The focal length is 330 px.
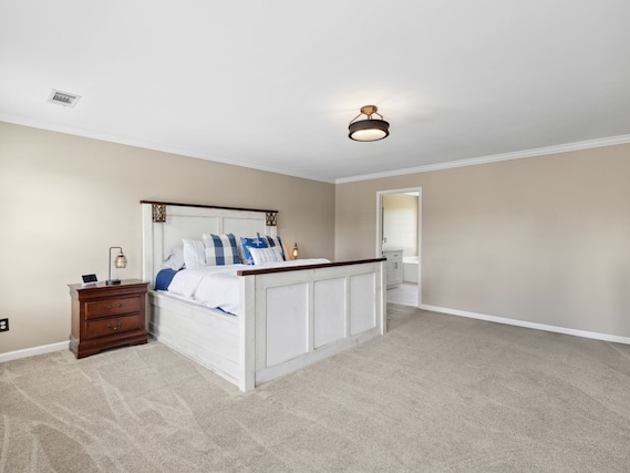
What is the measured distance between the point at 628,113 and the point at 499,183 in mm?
1659

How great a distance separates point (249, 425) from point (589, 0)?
9.47 ft

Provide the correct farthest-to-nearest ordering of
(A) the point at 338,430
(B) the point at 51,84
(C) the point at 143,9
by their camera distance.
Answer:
(B) the point at 51,84 > (A) the point at 338,430 > (C) the point at 143,9

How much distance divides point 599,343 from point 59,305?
5828mm

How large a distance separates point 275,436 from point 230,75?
2.38 meters

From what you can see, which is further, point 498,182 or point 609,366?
point 498,182

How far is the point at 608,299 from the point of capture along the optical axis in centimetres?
404

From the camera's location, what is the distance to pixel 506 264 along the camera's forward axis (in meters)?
4.74

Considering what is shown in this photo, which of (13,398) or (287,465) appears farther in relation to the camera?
(13,398)

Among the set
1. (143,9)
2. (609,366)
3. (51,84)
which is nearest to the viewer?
(143,9)

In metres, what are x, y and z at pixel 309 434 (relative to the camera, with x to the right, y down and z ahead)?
(-0.04, 1.18, 1.99)

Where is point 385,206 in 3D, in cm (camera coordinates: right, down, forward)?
(175, -75, 843)

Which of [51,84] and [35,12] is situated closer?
[35,12]

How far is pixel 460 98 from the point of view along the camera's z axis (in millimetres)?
2779

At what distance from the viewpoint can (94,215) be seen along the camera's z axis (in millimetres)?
3508

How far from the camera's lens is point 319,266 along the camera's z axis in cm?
307

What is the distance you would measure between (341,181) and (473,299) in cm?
315

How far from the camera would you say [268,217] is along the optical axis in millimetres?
5317

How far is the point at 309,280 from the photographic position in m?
3.00

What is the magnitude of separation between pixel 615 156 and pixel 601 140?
238mm

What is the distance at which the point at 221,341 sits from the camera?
2759mm

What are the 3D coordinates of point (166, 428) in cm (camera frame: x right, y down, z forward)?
(-91, 117, 200)

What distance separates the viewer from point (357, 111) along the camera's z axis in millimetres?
3066
